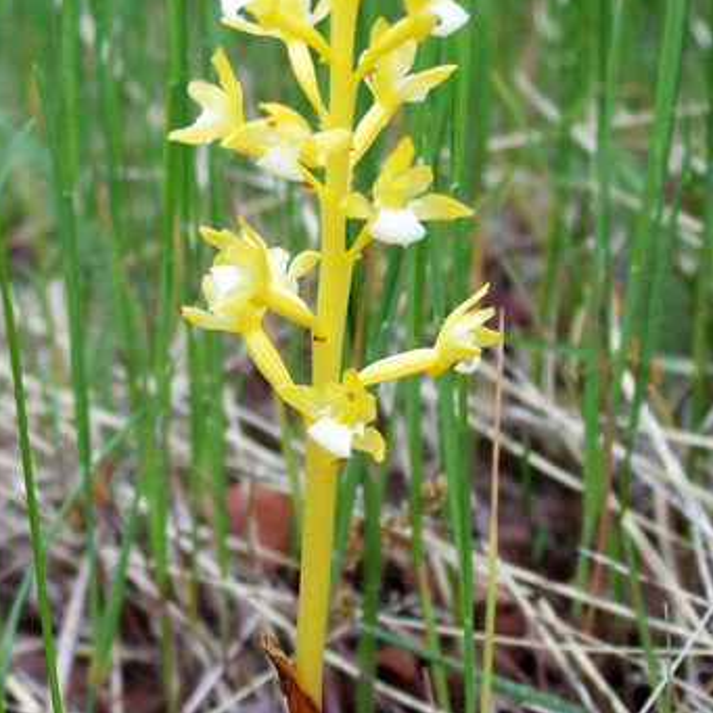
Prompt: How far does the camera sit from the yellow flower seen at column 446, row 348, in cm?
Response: The range from the camera to the yellow flower seen at column 446, row 348 is 25.7 cm.

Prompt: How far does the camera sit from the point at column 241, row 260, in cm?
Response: The range from the camera to the point at column 241, row 260 is 25.5 cm.

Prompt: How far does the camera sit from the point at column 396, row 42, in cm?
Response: The range from the camera to the point at column 396, row 42 is 25.1 cm.

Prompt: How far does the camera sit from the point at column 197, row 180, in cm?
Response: The range from the camera to the point at column 197, row 180 is 35.4 cm.

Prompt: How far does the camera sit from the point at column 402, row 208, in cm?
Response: The range from the camera to the point at column 402, row 208 is 25.6 cm.

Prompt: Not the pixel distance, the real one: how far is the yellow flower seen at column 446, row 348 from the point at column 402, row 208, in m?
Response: Straight-line distance, the yellow flower seen at column 446, row 348 to the point at column 402, row 208: 0.018 m.

